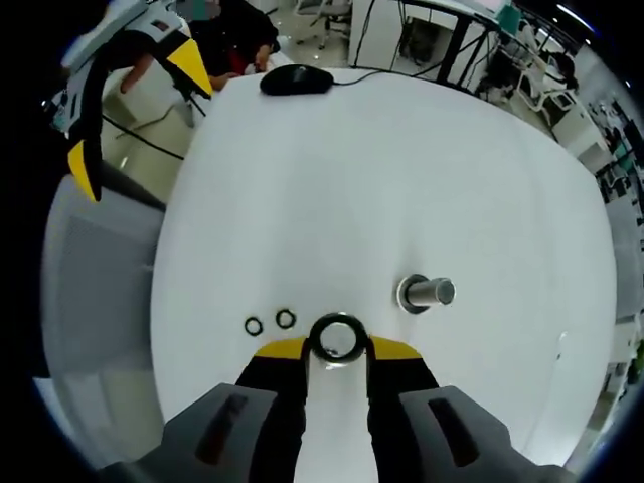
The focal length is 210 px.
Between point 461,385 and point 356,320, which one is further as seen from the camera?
point 461,385

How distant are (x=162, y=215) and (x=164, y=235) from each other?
0.030 m

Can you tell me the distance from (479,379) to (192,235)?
34.7cm

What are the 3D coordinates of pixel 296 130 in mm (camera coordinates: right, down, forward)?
(-39, -139, 227)

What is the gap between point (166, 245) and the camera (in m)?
0.195

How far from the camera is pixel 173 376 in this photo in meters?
0.158

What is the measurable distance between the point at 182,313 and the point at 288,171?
0.615ft

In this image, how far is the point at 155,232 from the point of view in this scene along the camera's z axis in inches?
7.95

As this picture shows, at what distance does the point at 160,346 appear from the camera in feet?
0.547

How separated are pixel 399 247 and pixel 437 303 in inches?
3.05

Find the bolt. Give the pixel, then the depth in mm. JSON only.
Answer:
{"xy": [428, 292], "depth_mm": 128}

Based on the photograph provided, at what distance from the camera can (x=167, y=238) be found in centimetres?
19.7

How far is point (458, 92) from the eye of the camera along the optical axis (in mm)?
255

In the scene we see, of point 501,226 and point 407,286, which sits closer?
point 407,286

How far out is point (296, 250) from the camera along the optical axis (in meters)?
0.191

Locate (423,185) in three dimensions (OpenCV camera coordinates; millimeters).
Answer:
(100, -65, 207)

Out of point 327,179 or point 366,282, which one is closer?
point 366,282

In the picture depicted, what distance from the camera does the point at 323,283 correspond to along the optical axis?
0.602 ft

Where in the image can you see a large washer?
(337,337)
